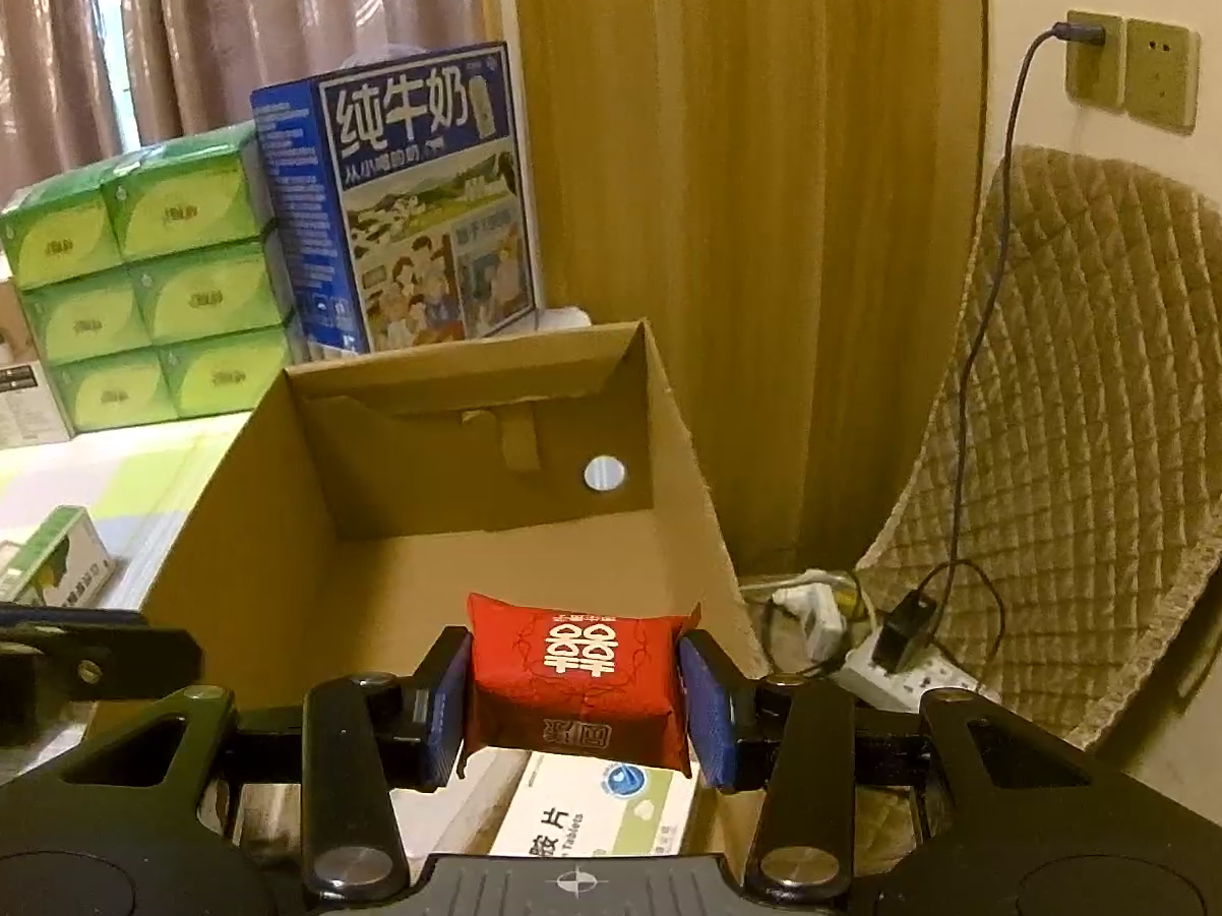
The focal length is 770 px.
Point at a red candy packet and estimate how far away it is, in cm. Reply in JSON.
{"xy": [557, 681], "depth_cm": 12.8}
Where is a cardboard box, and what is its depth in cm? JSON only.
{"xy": [393, 167], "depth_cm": 56.6}
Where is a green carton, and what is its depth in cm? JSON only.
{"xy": [196, 190], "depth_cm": 52.2}
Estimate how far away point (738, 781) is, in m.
0.094
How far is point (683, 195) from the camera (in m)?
0.711
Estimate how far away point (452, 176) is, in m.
0.620
